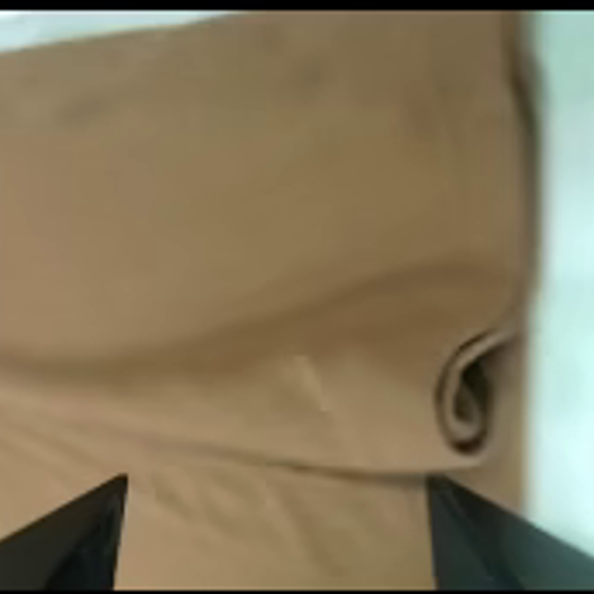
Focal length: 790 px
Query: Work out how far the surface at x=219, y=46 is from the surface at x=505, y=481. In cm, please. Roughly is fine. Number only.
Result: 15
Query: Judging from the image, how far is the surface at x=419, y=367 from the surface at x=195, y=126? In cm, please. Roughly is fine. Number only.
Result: 10
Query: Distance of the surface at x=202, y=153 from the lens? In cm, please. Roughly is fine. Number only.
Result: 25
